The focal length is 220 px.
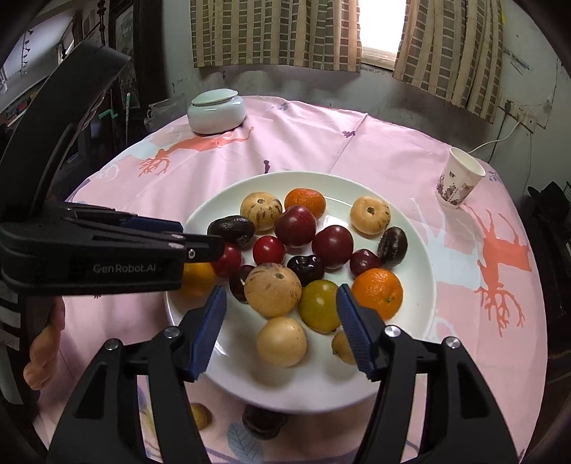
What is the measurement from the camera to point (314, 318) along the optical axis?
154 millimetres

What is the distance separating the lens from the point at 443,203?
0.280 meters

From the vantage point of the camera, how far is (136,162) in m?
0.371

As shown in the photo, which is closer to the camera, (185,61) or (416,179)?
(416,179)

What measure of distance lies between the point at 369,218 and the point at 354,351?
0.536 ft

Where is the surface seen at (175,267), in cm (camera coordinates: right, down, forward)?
(-4.6, 1.5, 8.5)

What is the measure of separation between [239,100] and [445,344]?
0.530m

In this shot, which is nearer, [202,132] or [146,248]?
[146,248]

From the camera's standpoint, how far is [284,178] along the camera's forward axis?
26.7 cm

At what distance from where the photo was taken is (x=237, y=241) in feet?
0.655

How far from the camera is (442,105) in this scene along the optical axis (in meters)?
0.645

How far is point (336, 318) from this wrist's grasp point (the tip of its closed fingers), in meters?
0.053

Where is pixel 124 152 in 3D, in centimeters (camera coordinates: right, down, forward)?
(-37.2, -18.9, 39.2)

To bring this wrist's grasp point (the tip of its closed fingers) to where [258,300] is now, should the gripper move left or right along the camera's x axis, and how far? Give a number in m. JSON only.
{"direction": "left", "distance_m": 0.019}

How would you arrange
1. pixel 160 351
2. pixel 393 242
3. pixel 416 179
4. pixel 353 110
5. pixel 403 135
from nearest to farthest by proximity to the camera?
pixel 160 351 < pixel 393 242 < pixel 416 179 < pixel 403 135 < pixel 353 110

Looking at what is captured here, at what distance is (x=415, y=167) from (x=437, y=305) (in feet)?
0.904

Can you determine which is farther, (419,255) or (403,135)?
(403,135)

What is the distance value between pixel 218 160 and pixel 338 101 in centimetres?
83.3

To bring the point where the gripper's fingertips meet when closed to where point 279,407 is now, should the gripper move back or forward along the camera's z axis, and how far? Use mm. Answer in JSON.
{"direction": "back", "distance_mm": 20}

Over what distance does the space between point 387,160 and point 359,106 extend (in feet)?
2.310

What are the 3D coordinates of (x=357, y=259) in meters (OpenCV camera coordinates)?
(0.068, 0.024, 0.191)

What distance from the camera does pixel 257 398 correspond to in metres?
0.115

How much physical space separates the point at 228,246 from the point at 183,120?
1.618 feet

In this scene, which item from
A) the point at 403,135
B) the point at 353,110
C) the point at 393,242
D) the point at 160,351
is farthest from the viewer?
the point at 353,110

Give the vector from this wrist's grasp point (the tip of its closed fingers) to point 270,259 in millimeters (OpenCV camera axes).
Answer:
(-12, -13, 66)

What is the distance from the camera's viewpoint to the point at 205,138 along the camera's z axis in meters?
0.424

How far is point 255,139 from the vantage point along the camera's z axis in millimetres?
390
